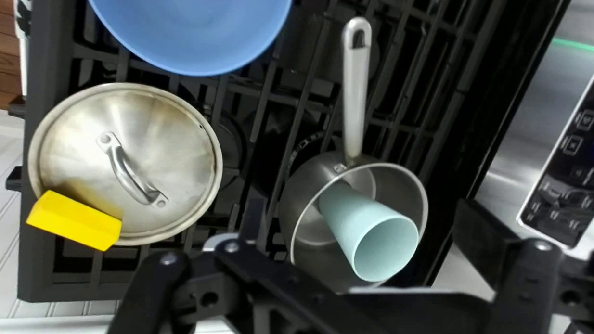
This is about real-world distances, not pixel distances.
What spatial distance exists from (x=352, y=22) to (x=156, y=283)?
284 mm

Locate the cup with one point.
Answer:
[355, 220]

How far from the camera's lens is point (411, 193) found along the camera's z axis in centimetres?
47.0

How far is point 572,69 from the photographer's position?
0.460 metres

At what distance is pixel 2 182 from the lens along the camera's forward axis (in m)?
0.770

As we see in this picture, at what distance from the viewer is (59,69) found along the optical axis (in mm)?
339

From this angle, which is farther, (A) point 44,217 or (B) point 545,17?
(B) point 545,17

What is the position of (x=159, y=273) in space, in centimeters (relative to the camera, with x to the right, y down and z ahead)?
(-3.9, 3.0, 10.0)

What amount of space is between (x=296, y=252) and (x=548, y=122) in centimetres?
39.1

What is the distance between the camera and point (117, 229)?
0.393 meters

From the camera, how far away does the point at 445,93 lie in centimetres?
53.3

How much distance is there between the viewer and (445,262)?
0.594 m

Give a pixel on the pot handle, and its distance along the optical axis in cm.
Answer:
[356,90], 34.5 cm

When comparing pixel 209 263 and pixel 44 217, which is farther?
pixel 44 217

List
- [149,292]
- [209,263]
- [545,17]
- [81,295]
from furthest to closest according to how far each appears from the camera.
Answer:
[545,17] > [81,295] > [209,263] > [149,292]

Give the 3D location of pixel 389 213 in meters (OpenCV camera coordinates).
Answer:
(0.103, 0.052, 0.395)

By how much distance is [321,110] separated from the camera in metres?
0.463

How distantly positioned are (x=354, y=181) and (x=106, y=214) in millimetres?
322

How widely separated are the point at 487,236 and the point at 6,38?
1.360 m
